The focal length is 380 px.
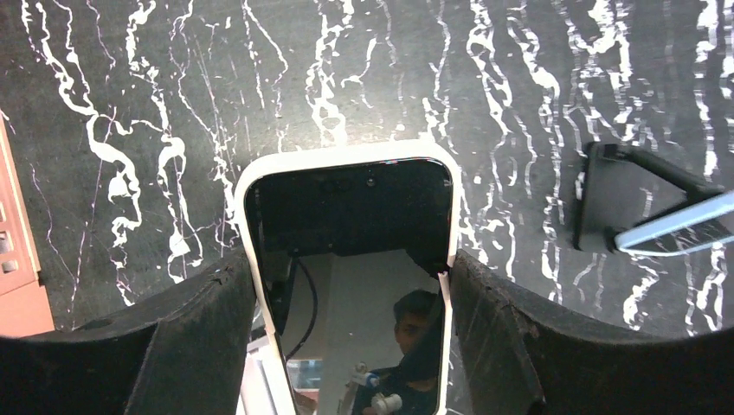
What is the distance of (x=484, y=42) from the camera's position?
34.7 centimetres

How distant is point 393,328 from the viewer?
6.04 inches

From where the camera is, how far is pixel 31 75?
0.871ft

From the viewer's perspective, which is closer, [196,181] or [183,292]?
[183,292]

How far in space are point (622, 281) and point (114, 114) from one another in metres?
0.52

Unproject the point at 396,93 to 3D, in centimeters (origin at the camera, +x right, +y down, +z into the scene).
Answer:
(3.2, -10.4, 33.2)

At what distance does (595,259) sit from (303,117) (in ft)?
1.11

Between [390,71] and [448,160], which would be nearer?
[448,160]

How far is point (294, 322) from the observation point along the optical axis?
0.15 metres

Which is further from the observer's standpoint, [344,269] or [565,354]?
[344,269]

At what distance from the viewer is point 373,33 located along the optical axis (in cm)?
32.2

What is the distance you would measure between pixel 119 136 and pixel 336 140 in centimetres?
16.7

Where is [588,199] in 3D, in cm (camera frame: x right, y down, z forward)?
(23.3, -1.2, 38.0)

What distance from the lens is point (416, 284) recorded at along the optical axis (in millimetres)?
145

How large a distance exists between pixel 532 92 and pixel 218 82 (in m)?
0.29

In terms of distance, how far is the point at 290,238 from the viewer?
13.3cm

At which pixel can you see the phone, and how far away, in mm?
(350, 260), 139 mm

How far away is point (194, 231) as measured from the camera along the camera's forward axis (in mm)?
300
